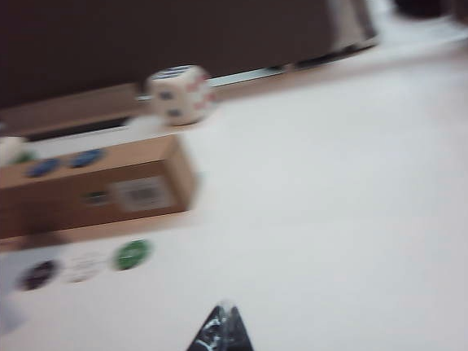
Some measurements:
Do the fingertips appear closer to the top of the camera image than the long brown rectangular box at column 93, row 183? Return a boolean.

False

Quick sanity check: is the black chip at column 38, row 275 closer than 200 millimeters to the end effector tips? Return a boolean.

False

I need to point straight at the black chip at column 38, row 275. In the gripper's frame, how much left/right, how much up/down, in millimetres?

Left: 221 millimeters, then down: 214 millimeters

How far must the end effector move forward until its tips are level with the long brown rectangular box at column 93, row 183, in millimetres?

~268 millimeters

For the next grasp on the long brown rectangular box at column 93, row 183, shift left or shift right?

Left

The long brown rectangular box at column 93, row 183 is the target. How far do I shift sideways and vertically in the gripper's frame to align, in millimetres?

Left: 179 millimeters, then down: 149 millimeters

